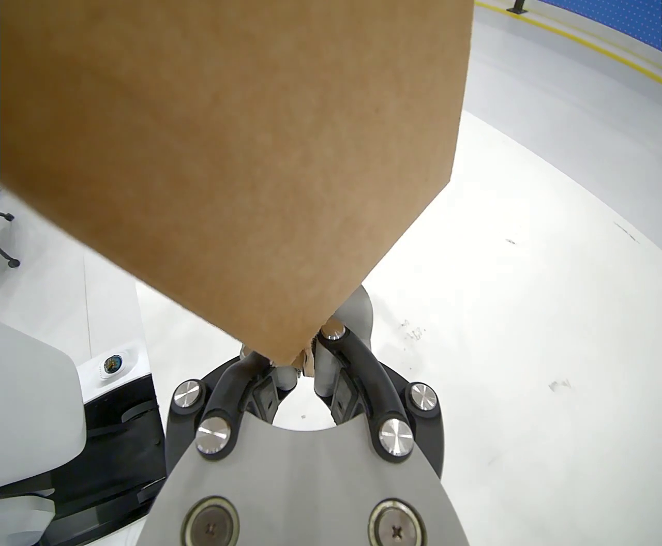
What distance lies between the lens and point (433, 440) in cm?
6.4

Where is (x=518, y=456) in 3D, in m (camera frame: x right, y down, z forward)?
(0.180, 0.163, 0.196)

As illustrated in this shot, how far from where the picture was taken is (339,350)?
0.265ft

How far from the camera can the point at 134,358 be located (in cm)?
61.8

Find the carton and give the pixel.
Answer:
[226, 156]

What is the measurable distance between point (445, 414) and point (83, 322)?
4.580 ft

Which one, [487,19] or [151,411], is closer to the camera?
[151,411]

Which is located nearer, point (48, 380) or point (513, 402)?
point (513, 402)

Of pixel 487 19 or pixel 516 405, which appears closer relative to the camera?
pixel 516 405

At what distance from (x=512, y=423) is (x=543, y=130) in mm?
1649

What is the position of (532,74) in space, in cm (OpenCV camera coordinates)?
(138.1, -121.6, 136.4)

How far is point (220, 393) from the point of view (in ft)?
0.220

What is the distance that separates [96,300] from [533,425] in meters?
1.470

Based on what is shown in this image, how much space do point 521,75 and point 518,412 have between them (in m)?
2.100

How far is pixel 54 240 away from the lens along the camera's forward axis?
135.2 cm

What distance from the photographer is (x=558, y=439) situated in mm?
194

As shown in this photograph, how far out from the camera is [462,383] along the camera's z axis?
0.231 meters

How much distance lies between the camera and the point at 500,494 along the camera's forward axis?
187 millimetres
